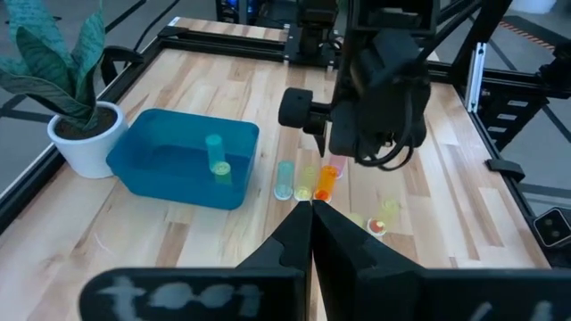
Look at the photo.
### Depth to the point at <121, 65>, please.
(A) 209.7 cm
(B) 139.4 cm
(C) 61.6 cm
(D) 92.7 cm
C

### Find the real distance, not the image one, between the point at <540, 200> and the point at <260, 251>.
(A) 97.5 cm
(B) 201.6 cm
B

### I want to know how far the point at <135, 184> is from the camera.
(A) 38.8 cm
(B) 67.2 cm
A

